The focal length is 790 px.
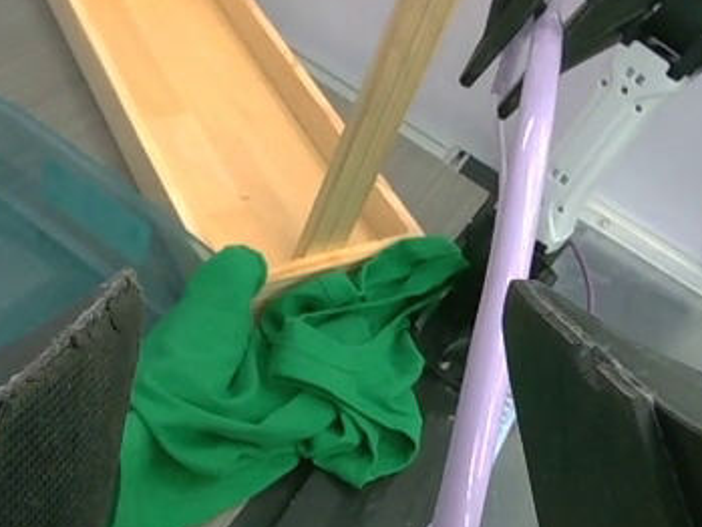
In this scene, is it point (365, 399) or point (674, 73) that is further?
point (365, 399)

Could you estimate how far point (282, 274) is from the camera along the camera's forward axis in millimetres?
718

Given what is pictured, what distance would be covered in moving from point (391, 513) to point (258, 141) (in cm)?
43.4

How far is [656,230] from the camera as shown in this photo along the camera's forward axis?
1.015 m

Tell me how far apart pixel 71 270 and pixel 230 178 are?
0.663ft

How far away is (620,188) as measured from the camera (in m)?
1.006

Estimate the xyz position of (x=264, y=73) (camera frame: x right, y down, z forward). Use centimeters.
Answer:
(-10.8, -23.9, 97.2)

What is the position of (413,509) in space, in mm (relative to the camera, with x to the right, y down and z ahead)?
(51, 200, 667)

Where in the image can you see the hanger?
(491,367)

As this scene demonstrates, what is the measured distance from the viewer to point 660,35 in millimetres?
577

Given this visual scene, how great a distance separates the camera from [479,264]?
751mm

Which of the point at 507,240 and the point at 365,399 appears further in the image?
the point at 365,399

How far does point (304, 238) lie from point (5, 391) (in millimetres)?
641

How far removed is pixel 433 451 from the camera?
71.0 cm

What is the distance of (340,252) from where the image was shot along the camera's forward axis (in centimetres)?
75.4

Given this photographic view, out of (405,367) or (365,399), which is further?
(405,367)

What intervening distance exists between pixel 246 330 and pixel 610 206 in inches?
22.85

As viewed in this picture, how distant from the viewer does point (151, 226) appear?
0.679 m
